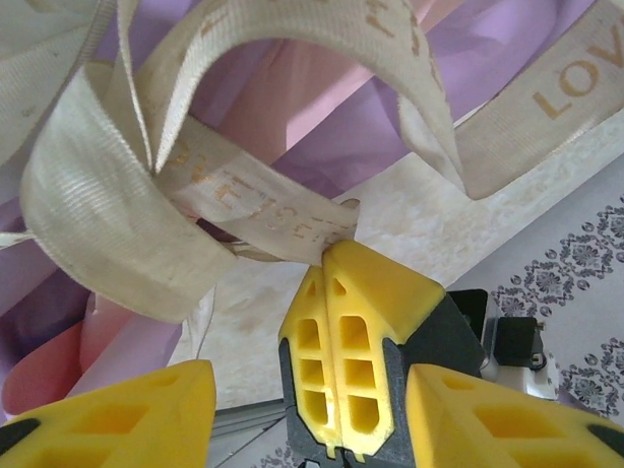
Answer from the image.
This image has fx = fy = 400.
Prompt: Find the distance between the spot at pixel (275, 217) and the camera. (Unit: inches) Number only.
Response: 4.4

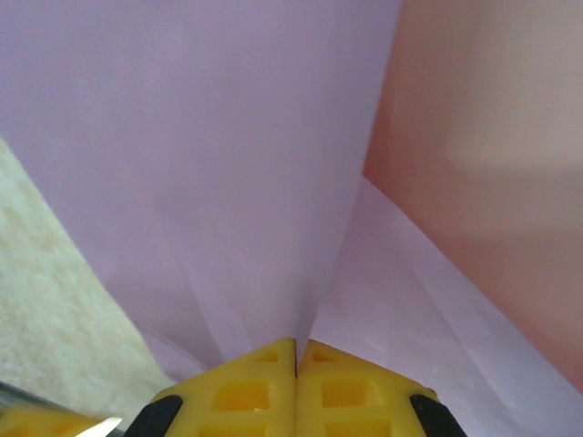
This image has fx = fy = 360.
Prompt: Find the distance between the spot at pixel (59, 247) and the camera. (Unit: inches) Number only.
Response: 9.8

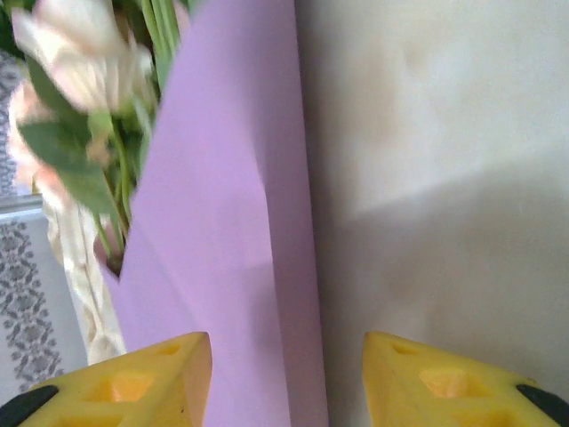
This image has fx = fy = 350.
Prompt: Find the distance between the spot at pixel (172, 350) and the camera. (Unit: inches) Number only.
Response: 3.2

